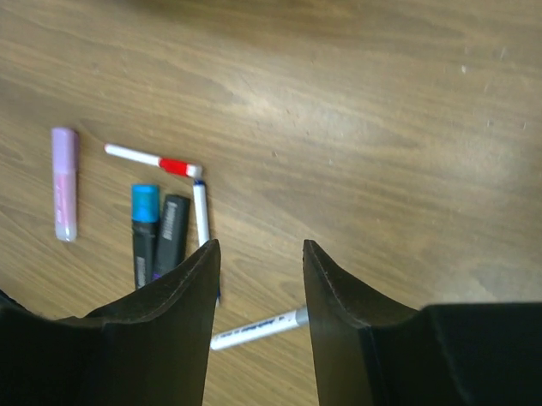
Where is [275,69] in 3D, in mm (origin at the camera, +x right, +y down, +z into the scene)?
(4, -103, 260)

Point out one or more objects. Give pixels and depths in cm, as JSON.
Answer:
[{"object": "grey-capped pen", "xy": [255, 329], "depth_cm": 28.1}]

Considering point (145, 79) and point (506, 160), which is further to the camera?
point (145, 79)

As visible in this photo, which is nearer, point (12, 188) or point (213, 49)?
point (213, 49)

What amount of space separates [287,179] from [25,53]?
34.0cm

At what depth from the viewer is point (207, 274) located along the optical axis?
0.385 ft

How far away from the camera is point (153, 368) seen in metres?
0.068

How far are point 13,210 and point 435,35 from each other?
1.560ft

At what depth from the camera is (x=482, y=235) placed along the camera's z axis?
0.706ft

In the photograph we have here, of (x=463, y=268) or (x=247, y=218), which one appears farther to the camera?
(x=247, y=218)

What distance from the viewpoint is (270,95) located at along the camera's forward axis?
26.4cm

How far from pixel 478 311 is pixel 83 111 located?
0.392m

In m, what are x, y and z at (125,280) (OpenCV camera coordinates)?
(-0.148, 0.079, 0.343)

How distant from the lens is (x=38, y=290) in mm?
402

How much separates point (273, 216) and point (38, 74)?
314 millimetres

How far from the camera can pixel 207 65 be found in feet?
0.930

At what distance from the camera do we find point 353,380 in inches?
2.36

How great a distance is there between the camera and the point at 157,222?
30.9 centimetres
